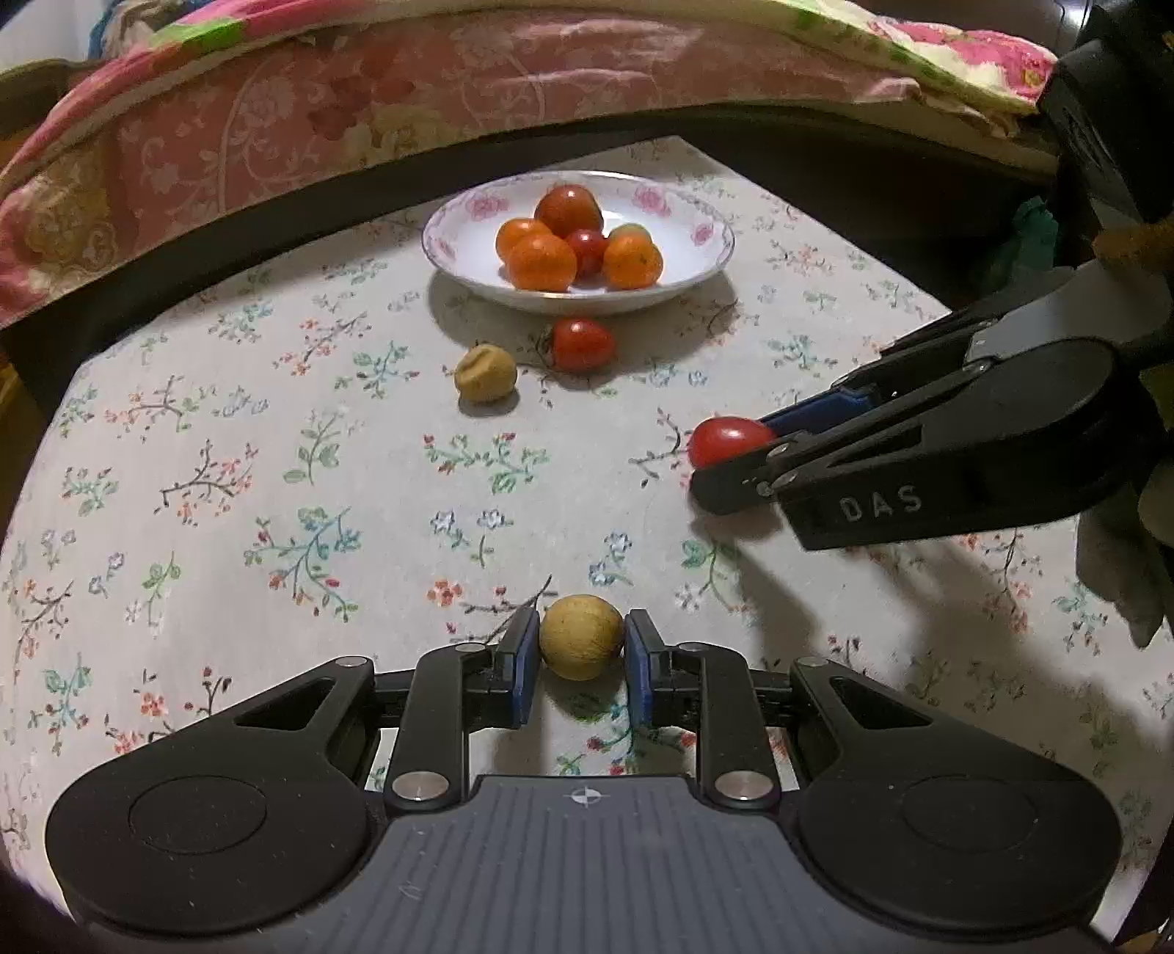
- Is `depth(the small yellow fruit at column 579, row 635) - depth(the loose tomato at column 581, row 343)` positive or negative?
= negative
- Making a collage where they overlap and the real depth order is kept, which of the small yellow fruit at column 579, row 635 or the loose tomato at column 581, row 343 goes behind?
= the loose tomato
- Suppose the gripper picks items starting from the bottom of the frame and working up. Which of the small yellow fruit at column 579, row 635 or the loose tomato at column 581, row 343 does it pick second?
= the loose tomato
